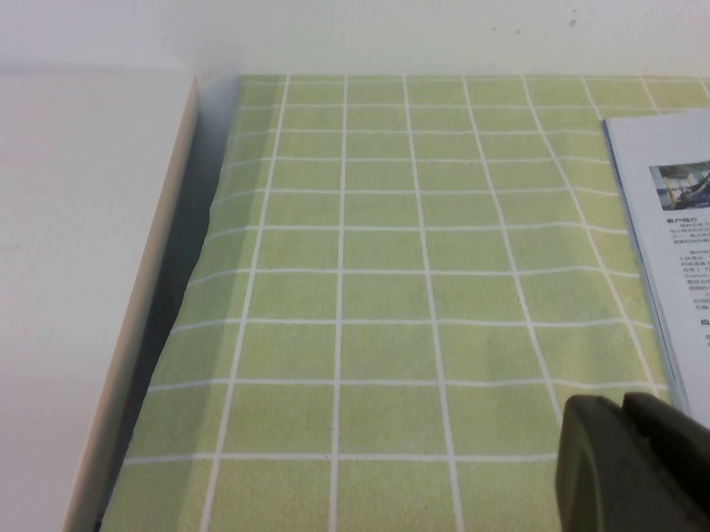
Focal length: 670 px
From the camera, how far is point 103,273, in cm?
~37.7cm.
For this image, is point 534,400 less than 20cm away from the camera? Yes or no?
No.
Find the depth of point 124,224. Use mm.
~413mm.
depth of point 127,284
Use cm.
~37.1cm.
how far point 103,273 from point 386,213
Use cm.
~17.2cm.
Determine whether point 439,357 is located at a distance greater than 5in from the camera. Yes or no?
Yes.
